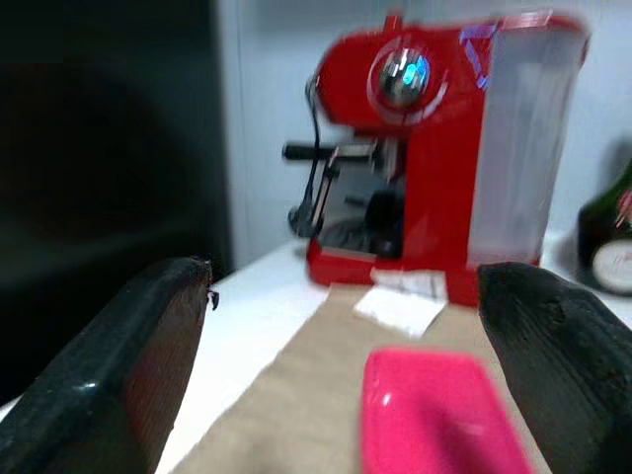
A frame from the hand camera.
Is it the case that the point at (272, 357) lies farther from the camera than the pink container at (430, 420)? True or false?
true
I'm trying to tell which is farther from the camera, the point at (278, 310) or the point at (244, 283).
point at (244, 283)
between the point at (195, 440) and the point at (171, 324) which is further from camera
point at (195, 440)
